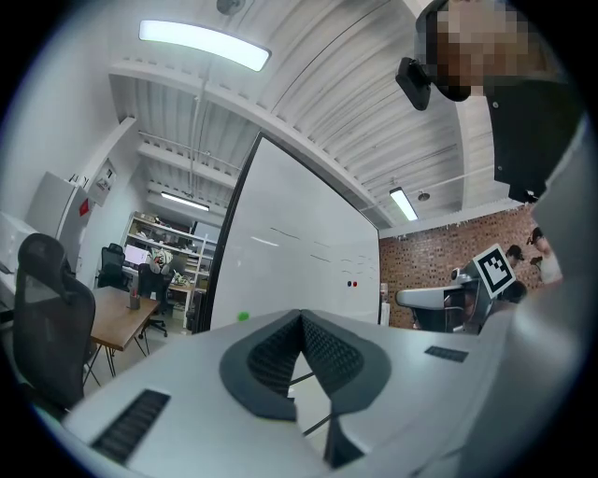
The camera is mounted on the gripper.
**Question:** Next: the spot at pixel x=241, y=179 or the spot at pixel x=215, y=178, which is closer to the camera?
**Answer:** the spot at pixel x=241, y=179

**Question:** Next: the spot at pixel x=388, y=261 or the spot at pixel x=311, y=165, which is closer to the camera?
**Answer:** the spot at pixel x=311, y=165

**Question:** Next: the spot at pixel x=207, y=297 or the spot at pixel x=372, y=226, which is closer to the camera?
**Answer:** the spot at pixel x=207, y=297

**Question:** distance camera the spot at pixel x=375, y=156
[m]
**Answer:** 1.92 meters

